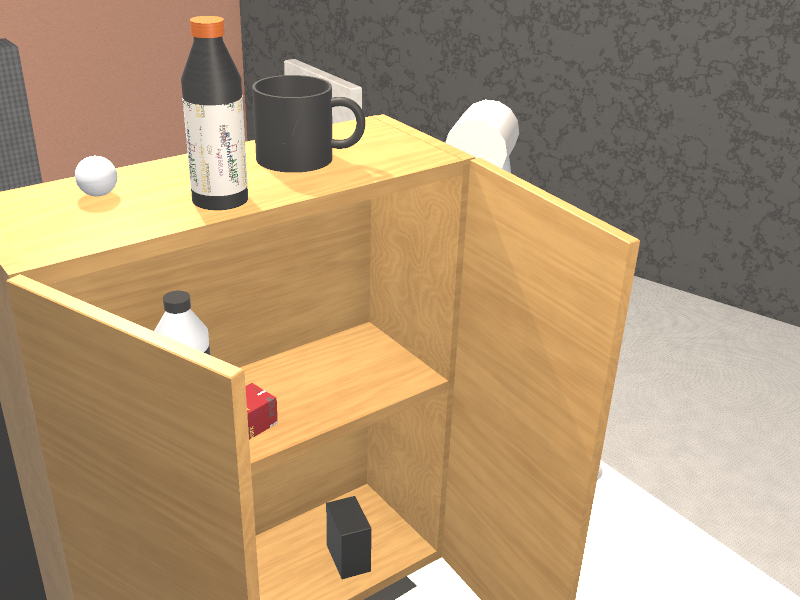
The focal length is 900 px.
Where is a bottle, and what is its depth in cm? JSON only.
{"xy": [214, 119], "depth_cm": 82.8}
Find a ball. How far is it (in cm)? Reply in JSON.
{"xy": [96, 176], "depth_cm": 86.8}
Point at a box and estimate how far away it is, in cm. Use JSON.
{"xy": [348, 537], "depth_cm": 122.1}
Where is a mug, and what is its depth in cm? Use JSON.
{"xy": [298, 123], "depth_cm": 93.7}
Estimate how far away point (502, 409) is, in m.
1.086
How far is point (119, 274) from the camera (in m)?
1.010
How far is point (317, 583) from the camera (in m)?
1.250
